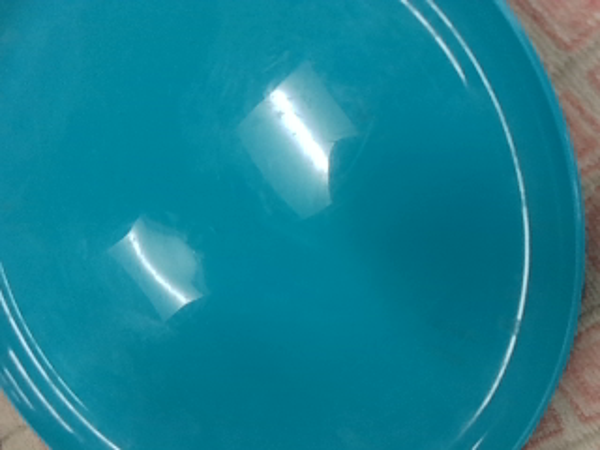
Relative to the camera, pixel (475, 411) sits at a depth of 0.13 meters.
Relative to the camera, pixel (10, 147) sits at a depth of 0.17 meters.
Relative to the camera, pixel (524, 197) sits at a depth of 0.12 meters.
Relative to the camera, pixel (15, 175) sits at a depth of 0.17 meters.
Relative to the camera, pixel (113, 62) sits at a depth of 0.15 meters.
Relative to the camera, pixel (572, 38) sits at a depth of 0.11 meters.
